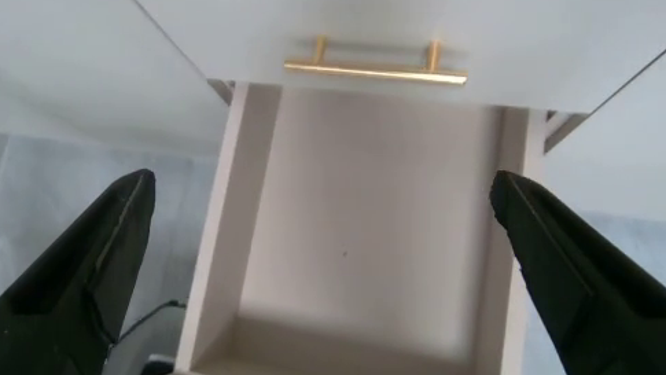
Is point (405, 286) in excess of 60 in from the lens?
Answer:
No.
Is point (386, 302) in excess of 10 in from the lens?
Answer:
Yes.
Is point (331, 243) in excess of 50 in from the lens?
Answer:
No.
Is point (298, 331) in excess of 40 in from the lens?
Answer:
No.
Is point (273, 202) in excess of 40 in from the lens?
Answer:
No.
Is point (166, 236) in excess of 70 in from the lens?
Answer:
No.
